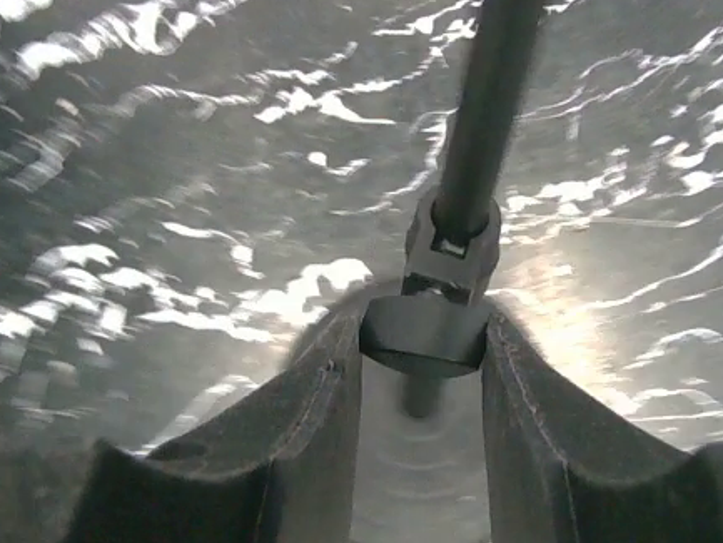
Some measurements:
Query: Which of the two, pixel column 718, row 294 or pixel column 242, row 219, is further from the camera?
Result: Pixel column 242, row 219
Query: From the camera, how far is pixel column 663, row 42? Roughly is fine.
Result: 11 inches
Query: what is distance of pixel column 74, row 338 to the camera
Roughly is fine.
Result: 13 inches
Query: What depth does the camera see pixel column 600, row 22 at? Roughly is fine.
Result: 12 inches
